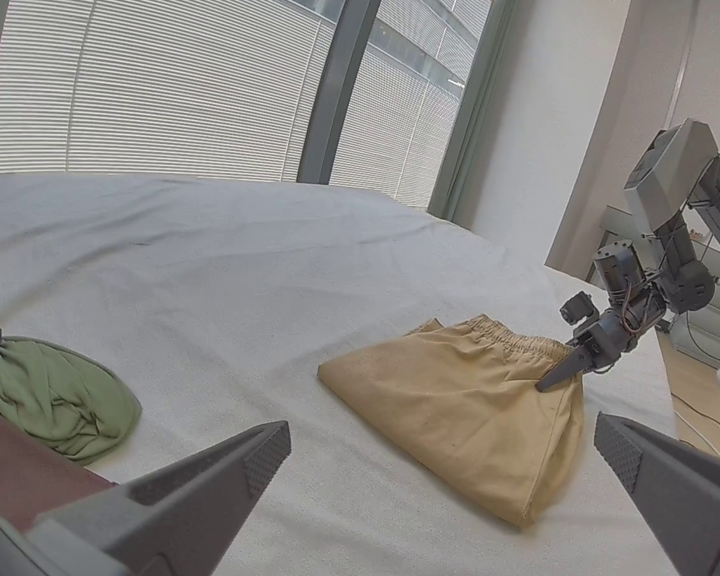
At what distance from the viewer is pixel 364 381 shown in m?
0.34

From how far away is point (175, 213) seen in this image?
709 millimetres

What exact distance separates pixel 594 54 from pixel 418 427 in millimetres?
2353

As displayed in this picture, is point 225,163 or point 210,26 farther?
point 225,163

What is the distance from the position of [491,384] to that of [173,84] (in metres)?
1.32

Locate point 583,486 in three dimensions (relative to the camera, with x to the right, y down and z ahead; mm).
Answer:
(218, 214, 259)

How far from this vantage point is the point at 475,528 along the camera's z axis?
224 millimetres

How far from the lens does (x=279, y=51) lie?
46.83 inches

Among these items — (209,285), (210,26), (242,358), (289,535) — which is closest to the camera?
(289,535)

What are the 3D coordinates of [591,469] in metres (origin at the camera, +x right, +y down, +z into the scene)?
(0.243, 0.211, 0.279)

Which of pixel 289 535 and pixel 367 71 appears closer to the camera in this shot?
pixel 289 535

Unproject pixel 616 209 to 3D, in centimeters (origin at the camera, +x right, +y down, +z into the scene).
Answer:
(180.9, -55.1, 183.3)

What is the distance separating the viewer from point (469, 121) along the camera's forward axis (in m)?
1.90

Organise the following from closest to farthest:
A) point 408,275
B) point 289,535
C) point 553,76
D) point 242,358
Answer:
1. point 289,535
2. point 242,358
3. point 408,275
4. point 553,76

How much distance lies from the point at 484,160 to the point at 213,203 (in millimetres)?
1802

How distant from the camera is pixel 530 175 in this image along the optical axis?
1.84 metres

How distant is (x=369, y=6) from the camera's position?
1.17 metres

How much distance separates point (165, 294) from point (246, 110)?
111.1 cm

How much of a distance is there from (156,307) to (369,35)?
1.47 meters

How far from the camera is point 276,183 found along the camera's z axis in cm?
128.5

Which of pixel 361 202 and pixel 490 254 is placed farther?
pixel 361 202

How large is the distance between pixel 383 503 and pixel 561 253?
2.41m

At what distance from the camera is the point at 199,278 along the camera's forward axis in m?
0.49
